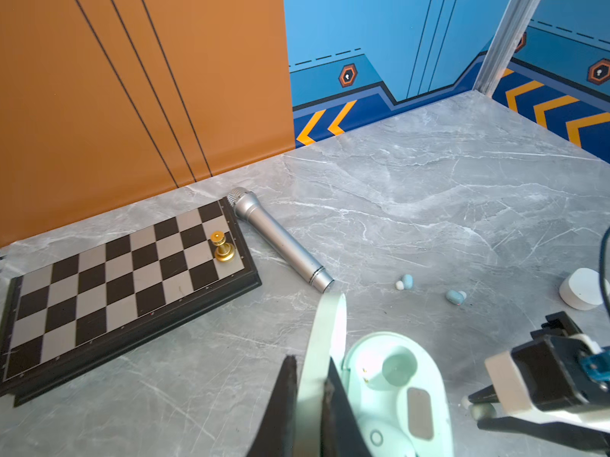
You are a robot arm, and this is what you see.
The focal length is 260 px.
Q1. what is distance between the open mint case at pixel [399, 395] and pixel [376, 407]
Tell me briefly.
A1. The open mint case at pixel [399, 395] and pixel [376, 407] sit about 1.0 centimeters from each other.

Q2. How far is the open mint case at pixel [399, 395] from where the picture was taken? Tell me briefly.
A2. In camera coordinates, the open mint case at pixel [399, 395] has a depth of 10.2 centimeters.

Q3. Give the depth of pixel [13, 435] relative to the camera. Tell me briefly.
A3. Looking through the camera, pixel [13, 435] is about 30.0 centimeters away.

